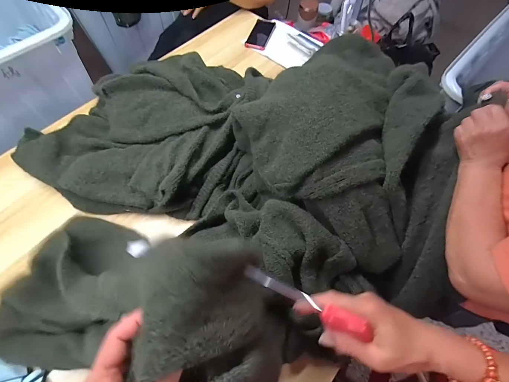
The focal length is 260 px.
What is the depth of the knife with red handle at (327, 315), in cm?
27.2
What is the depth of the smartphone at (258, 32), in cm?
99.2
